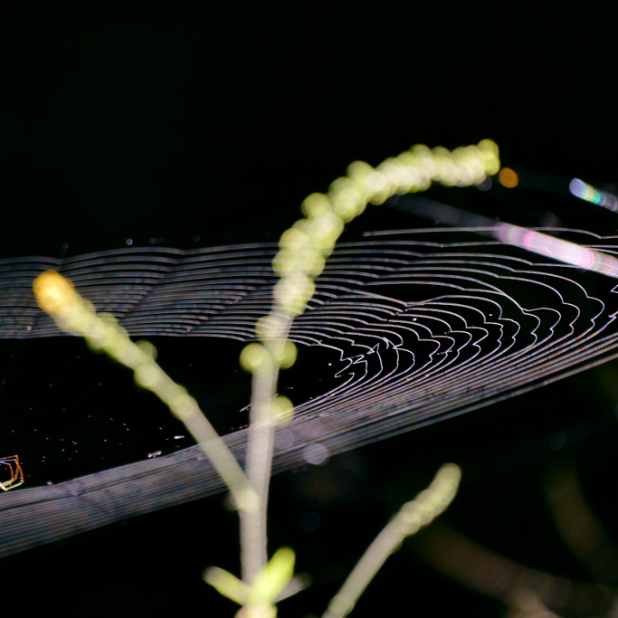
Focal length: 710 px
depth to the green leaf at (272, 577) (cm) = 7.7
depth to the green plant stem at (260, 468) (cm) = 9.2
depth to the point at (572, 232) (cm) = 12.8
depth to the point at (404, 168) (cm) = 13.4
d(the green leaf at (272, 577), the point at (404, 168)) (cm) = 8.5
